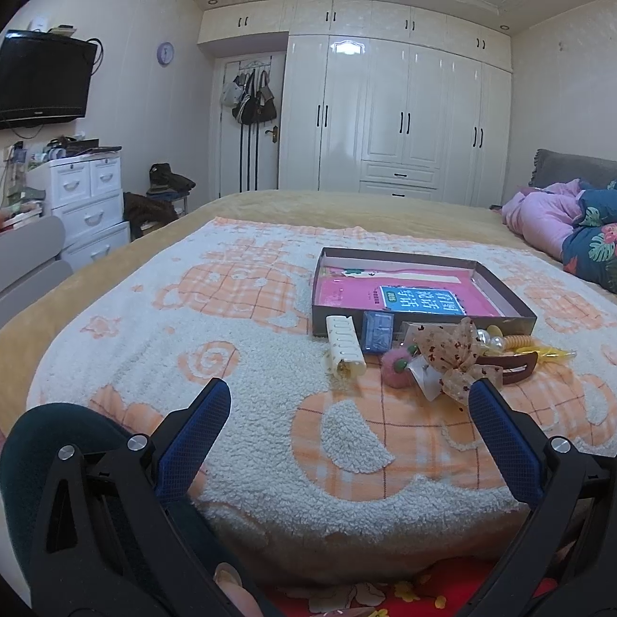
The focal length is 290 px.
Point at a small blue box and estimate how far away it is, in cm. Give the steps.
Pixel: (378, 331)
Edges: (376, 353), (379, 312)
Size in the image = sqrt((379 - 376)^2 + (353 - 312)^2) = 41 px
Real size ≈ 4.3 cm
Distance from the camera = focal length * real size / size in the image = 290 * 4.3 / 41 = 30.4 cm
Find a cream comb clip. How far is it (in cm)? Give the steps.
Pixel: (344, 349)
Edges: (329, 347), (359, 344)
Size in the image = sqrt((359 - 329)^2 + (347 - 344)^2) = 30 px
Real size ≈ 2.8 cm
Distance from the camera = focal length * real size / size in the image = 290 * 2.8 / 30 = 27.1 cm
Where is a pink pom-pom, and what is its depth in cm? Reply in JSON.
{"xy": [392, 367], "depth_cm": 26.0}
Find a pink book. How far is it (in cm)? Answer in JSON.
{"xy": [348, 297], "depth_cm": 42.9}
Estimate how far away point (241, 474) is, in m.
0.17
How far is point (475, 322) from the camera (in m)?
0.33
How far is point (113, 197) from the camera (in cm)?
113.5
